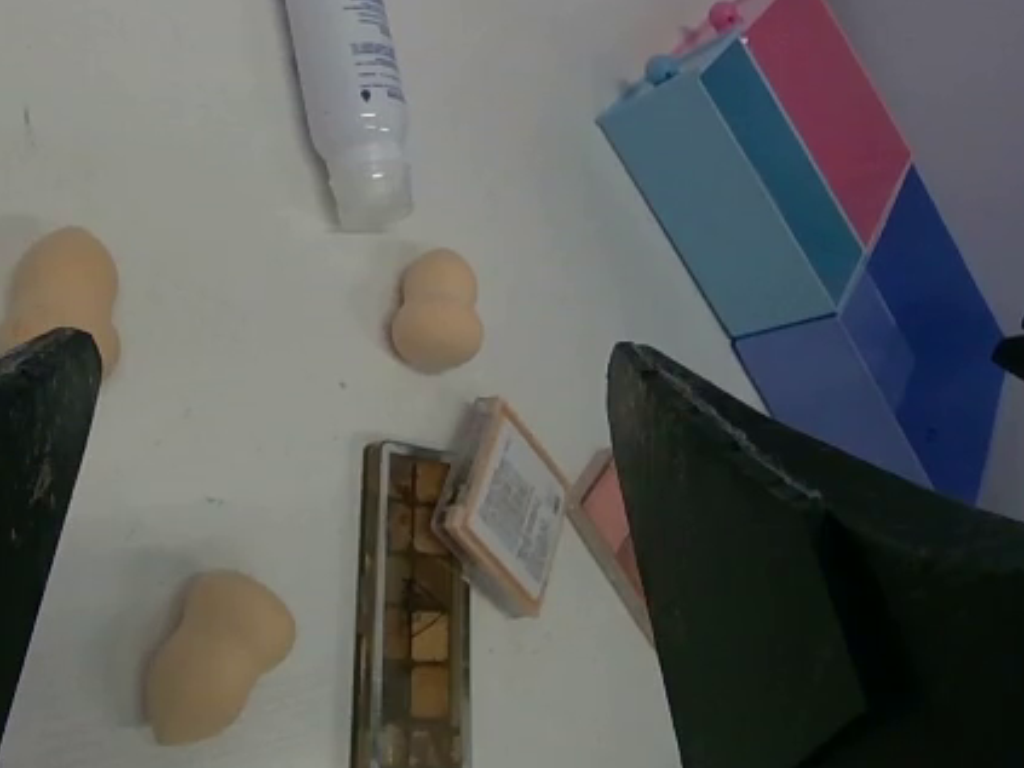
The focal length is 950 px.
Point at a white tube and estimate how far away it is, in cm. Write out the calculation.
Pixel: (347, 64)
Opposite edges: (298, 61), (391, 43)
Span in the image = √((391 − 298)² + (61 − 43)²) = 95 px
Real span ≈ 4.1 cm
Depth = focal length × real span / span in the image = 950 × 4.1 / 95 = 41.0 cm
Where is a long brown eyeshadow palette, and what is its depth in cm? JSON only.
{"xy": [412, 597], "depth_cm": 38.3}
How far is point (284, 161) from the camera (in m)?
0.41
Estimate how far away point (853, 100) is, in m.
0.69
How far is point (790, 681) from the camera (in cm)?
8.2
